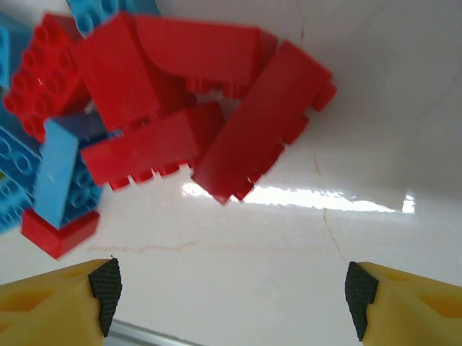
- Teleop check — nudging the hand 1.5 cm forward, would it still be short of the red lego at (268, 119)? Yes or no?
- Yes
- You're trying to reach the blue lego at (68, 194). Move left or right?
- Left
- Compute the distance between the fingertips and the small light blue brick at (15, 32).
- 16.4 cm
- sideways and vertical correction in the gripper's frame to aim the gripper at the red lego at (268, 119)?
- 1.2 cm to the right and 4.5 cm up
